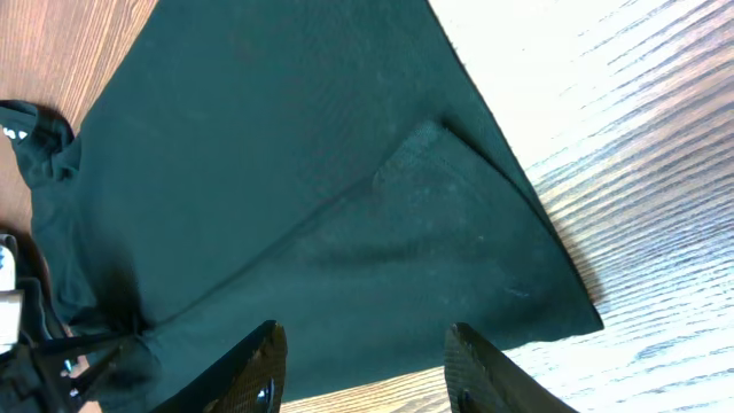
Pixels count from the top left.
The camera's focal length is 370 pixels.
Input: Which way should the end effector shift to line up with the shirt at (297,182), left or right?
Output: left
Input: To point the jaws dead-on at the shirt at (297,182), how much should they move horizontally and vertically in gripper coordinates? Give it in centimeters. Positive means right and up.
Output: [-4.7, -2.2]
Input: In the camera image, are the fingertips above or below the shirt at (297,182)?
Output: below
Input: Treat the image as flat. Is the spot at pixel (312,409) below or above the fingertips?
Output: below
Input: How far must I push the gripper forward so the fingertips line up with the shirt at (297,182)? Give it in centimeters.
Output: 16.8
